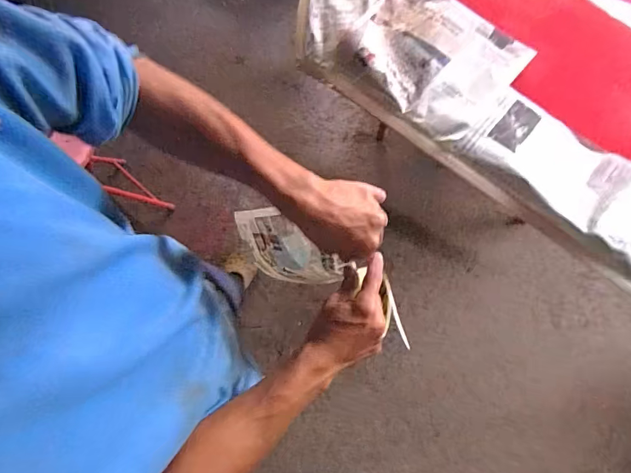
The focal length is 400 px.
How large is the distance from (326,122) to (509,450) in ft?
4.63

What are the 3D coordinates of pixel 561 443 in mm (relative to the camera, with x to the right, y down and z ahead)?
(786, 667, 1316)

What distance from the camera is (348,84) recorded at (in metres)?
0.83

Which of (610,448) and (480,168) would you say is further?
(610,448)

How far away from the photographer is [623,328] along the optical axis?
1.45 m

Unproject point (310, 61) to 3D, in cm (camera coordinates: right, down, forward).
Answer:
(-1.1, -37.0, 86.0)

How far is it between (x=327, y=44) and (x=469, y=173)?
1.319 feet

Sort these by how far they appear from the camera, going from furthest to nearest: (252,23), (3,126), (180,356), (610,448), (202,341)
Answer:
(252,23)
(610,448)
(202,341)
(180,356)
(3,126)

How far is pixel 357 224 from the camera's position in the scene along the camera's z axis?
385mm

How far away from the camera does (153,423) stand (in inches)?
11.04

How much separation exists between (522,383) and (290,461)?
2.714 feet

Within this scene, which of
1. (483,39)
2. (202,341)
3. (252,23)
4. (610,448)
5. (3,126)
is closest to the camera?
(3,126)

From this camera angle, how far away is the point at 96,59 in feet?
0.98

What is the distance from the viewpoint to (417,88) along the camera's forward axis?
2.672 ft

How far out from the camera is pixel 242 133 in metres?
0.37

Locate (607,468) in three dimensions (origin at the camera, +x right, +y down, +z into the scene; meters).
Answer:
(0.912, 0.731, 1.292)

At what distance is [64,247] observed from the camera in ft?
0.79

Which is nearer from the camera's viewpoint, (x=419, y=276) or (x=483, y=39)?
(x=483, y=39)

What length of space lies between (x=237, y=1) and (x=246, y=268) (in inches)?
56.13

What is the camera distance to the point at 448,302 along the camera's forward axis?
1437 millimetres

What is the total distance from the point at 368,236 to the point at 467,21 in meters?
0.69

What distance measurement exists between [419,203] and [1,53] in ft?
5.20

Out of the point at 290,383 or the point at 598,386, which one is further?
the point at 598,386
